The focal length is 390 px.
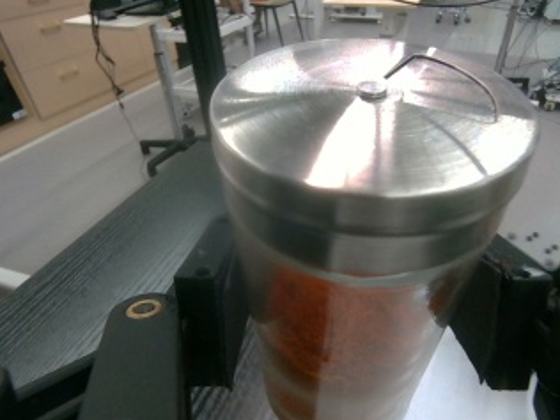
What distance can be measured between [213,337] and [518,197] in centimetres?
197.2

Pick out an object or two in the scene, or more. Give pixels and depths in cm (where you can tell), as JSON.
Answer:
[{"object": "shelf", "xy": [89, 264], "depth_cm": 26.0}, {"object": "lid", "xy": [373, 123], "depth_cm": 5.7}, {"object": "jar", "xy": [353, 264]}]

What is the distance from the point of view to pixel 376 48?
76mm

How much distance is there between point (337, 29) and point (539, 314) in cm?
458.2

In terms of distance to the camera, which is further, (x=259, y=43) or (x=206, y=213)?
(x=259, y=43)

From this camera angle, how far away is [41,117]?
2.436 m

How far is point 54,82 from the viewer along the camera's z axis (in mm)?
2446

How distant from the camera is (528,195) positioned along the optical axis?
5.585 ft

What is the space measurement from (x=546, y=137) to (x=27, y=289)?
2.578 metres

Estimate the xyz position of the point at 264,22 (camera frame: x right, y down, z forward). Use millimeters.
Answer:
(-155, -2020, 4150)

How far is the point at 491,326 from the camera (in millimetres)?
70

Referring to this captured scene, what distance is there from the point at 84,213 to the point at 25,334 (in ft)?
5.852

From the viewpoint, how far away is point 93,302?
235mm

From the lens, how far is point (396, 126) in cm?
5.6

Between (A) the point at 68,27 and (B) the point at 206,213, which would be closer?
(B) the point at 206,213

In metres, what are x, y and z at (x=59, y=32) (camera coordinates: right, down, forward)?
(-1.326, -1.070, 2.400)

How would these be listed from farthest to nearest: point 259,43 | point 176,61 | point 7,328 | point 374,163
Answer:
point 259,43 → point 176,61 → point 7,328 → point 374,163

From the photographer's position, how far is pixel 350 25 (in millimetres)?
4315
